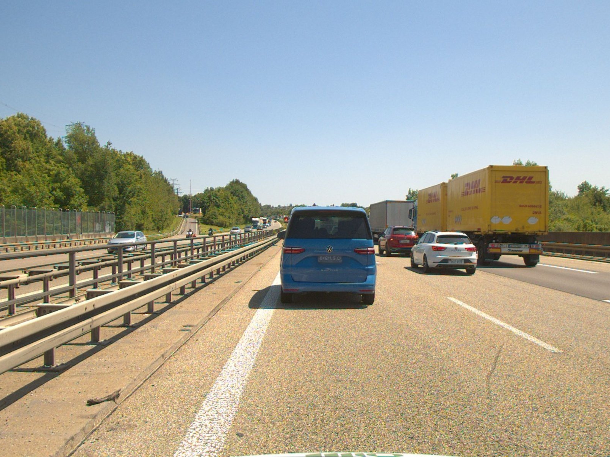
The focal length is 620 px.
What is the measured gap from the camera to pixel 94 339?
7405mm

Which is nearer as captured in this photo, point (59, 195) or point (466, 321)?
point (466, 321)

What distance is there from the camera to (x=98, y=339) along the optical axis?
737 cm

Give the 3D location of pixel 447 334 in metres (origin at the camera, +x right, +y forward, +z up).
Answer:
(2.02, 8.65, -1.43)

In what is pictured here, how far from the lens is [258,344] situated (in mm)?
7856

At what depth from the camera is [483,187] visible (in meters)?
26.2

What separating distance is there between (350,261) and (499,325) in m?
2.98

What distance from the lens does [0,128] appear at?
80.1 m

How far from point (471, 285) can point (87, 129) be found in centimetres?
7142

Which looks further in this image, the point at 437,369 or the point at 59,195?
the point at 59,195

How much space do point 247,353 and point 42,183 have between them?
6479 centimetres

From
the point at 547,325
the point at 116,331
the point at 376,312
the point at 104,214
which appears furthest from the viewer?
the point at 104,214

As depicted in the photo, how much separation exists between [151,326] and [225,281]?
7079 millimetres

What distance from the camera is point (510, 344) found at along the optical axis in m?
8.03

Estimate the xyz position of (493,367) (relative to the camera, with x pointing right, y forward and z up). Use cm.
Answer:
(208, 673, -146)

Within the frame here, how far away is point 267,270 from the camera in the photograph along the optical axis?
20869mm

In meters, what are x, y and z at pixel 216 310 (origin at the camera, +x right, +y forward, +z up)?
(-1.54, 10.82, -1.37)

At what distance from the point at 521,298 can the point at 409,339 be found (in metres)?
6.37

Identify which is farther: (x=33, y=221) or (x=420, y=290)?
(x=33, y=221)

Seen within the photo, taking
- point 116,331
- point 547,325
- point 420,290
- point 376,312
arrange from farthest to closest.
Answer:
point 420,290 > point 376,312 > point 547,325 > point 116,331

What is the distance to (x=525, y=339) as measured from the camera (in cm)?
835

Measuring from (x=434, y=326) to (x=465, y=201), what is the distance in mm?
20713

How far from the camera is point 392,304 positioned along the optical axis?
40.1ft
